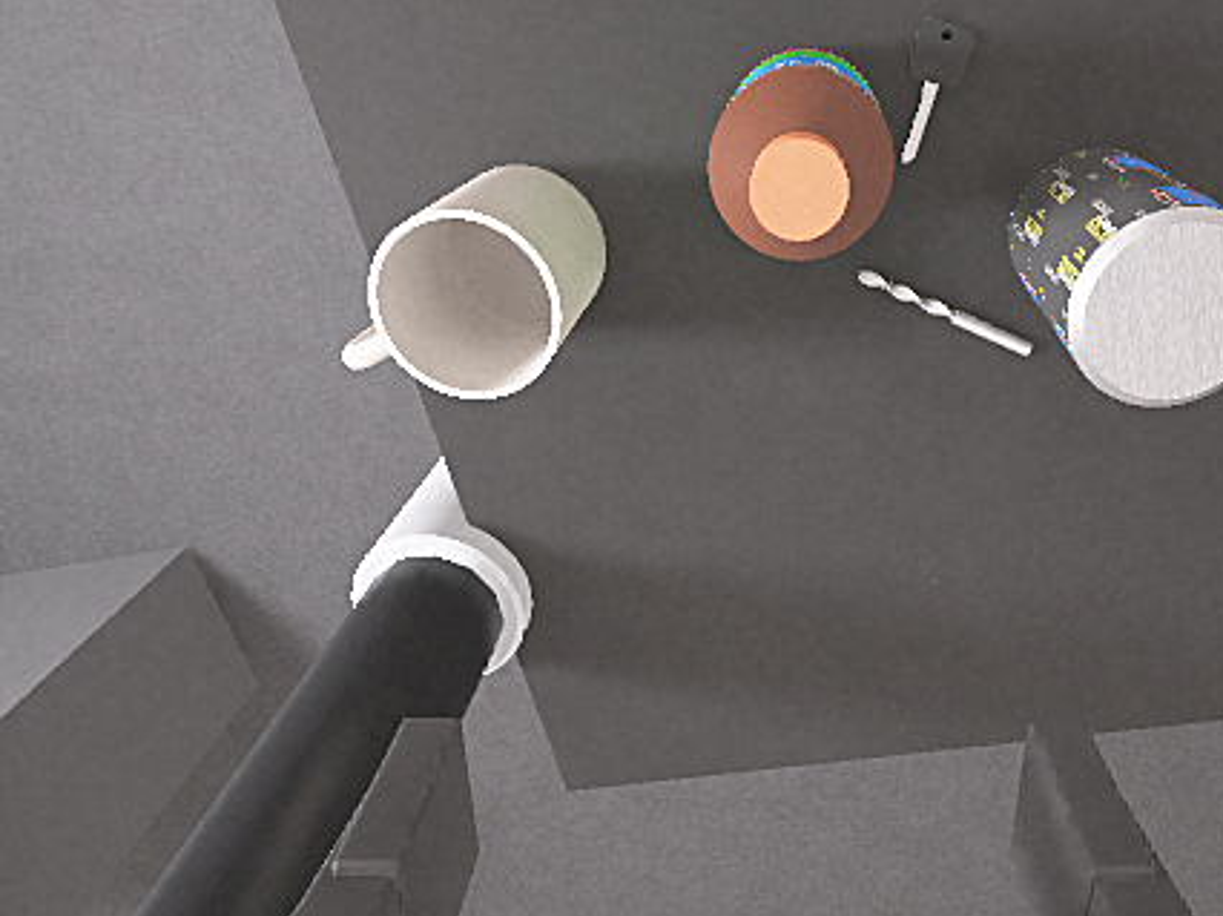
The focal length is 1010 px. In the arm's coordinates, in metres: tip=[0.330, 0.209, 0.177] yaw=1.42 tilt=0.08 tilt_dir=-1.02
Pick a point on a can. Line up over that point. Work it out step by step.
Can: at (1144, 277)
Going straight down, the gripper lands at: (791, 246)
Offset right in the image ≈ 0.110 m
Offset up in the image ≈ -0.003 m
Image right, in the arm's axes = (cos(yaw), sin(yaw)) = (cos(1.42), sin(1.42)) = (0.150, 0.989)
Image up, in the arm's axes = (-sin(yaw), cos(yaw)) = (-0.989, 0.150)
Move = offset right × image right + offset up × image up = 0.110 × (0.150, 0.989) + (-0.003) × (-0.989, 0.150) = (0.019, 0.108) m
Target = tip + move = (0.330, 0.209) + (0.019, 0.108) = (0.349, 0.317) m
Length of the move = √(0.019² + 0.108²) = 0.110 m
Lined up already (within 0.02 m)? 0.110 ≥ 0.02, so no
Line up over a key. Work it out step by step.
Key: at (934, 70)
Going straight down, the gripper lands at: (791, 246)
Offset right in the image ≈ 0.053 m
Offset up in the image ≈ 0.046 m
Image right, in the arm's axes = (cos(yaw), sin(yaw)) = (cos(1.42), sin(1.42)) = (0.150, 0.989)
Image up, in the arm's axes = (-sin(yaw), cos(yaw)) = (-0.989, 0.150)
Move = offset right × image right + offset up × image up = 0.053 × (0.150, 0.989) + 0.046 × (-0.989, 0.150) = (-0.038, 0.059) m
Target = tip + move = (0.330, 0.209) + (-0.038, 0.059) = (0.292, 0.268) m
Length of the move = √((-0.038)² + 0.059²) = 0.070 m
Lined up already (within 0.02 m)? 0.070 ≥ 0.02, so no
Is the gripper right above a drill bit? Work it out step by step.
Drill bit: at (954, 317)
Going straight down, the gripper lands at: (791, 246)
Offset right in the image ≈ 0.071 m
Offset up in the image ≈ -0.053 m
Image right, in the arm's axes = (cos(yaw), sin(yaw)) = (cos(1.42), sin(1.42)) = (0.150, 0.989)
Image up, in the arm's axes = (-sin(yaw), cos(yaw)) = (-0.989, 0.150)
Move = offset right × image right + offset up × image up = 0.071 × (0.150, 0.989) + (-0.053) × (-0.989, 0.150) = (0.063, 0.062) m
Target = tip + move = (0.330, 0.209) + (0.063, 0.062) = (0.393, 0.271) m
Length of the move = √(0.063² + 0.062²) = 0.088 m
Lined up (within 0.02 m)? 0.088 ≥ 0.02, so no
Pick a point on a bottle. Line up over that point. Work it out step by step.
Bottle: at (802, 162)
Going straight down, the gripper lands at: (791, 246)
Offset right in the image ≈ 0.002 m
Offset up in the image ≈ 0.032 m
Image right, in the arm's axes = (cos(yaw), sin(yaw)) = (cos(1.42), sin(1.42)) = (0.150, 0.989)
Image up, in the arm's axes = (-sin(yaw), cos(yaw)) = (-0.989, 0.150)
Move = offset right × image right + offset up × image up = 0.002 × (0.150, 0.989) + 0.032 × (-0.989, 0.150) = (-0.031, 0.007) m
Target = tip + move = (0.330, 0.209) + (-0.031, 0.007) = (0.299, 0.216) m
Length of the move = √((-0.031)² + 0.007²) = 0.032 m
Lined up already (within 0.02 m)? 0.032 ≥ 0.02, so no
